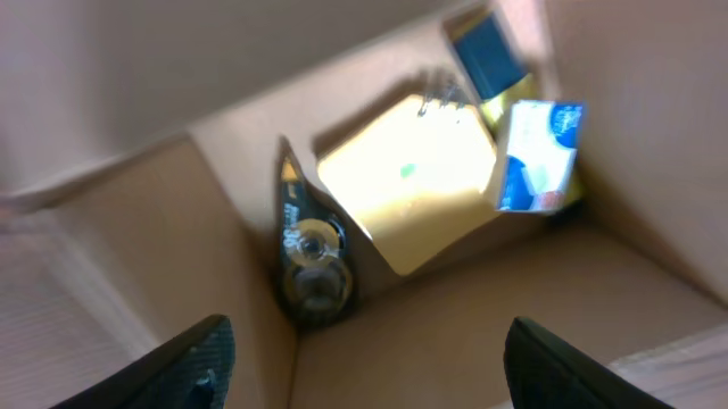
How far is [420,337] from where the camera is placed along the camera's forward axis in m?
0.180

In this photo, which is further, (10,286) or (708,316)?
(10,286)

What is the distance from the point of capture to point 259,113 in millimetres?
183

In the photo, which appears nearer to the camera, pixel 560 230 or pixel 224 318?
pixel 224 318

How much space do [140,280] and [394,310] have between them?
0.129m

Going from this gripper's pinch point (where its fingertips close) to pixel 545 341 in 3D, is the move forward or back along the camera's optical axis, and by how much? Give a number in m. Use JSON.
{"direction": "back", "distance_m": 0.018}

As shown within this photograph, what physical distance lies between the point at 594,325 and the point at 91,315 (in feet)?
0.880

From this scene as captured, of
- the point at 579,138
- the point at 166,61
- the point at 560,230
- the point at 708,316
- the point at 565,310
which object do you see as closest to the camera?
the point at 166,61

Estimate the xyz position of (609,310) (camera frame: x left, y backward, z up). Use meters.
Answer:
(-0.101, -0.152, -0.044)

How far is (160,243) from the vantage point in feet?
0.431

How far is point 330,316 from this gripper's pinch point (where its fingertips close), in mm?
124

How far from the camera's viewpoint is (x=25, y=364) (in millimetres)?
229

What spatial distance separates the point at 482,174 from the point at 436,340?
0.278 feet

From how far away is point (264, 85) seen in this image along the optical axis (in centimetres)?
8.9

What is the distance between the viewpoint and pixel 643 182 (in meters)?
0.152

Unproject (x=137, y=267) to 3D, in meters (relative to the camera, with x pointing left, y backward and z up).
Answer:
(0.073, -0.117, -0.020)

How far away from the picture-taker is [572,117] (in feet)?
0.535

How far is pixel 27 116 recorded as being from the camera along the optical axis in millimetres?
88

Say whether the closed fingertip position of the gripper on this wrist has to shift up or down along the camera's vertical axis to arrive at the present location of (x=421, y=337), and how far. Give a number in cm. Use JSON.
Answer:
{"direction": "down", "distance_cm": 3.1}

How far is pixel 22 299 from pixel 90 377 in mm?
66

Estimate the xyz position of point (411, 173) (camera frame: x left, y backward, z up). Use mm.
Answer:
(-22, -187, 16)

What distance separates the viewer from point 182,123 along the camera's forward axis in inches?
3.57

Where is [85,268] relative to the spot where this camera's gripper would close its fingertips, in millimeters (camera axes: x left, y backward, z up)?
(77, -6, 16)

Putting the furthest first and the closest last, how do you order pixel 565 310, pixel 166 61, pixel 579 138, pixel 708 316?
1. pixel 579 138
2. pixel 565 310
3. pixel 708 316
4. pixel 166 61

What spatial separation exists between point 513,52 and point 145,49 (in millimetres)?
148

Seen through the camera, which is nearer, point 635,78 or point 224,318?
point 224,318

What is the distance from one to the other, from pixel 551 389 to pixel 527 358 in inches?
0.39
